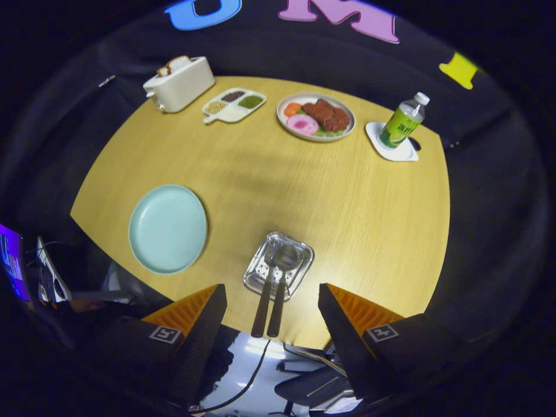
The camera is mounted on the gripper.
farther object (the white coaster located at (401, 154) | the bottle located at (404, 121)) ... The white coaster
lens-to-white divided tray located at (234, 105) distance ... 18.0 inches
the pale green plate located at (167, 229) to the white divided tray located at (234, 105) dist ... 16.3 inches
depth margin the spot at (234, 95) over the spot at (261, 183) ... 3.6 inches
